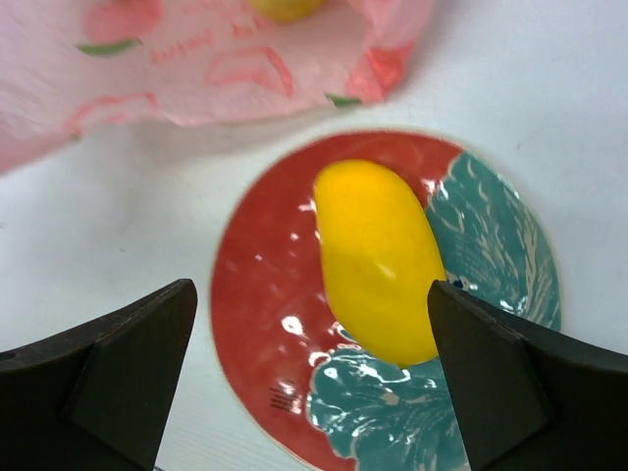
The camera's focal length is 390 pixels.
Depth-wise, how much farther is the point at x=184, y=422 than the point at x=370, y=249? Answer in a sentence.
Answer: Along the depth axis, the point at x=184, y=422 lies beyond the point at x=370, y=249 by 3.7 inches.
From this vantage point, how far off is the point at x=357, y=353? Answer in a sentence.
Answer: Along the camera's viewing axis, the point at x=357, y=353 is 9.5 inches out.
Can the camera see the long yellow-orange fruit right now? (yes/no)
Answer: Yes.
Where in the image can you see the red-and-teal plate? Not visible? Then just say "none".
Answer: x=266, y=294
